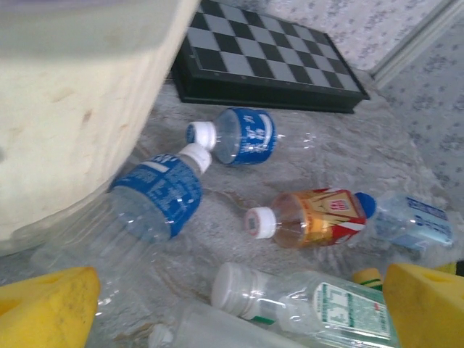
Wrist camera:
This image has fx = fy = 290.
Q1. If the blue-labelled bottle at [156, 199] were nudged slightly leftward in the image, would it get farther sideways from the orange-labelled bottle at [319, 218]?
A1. yes

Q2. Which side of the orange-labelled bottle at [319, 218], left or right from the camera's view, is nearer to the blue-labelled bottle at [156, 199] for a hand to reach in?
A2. left

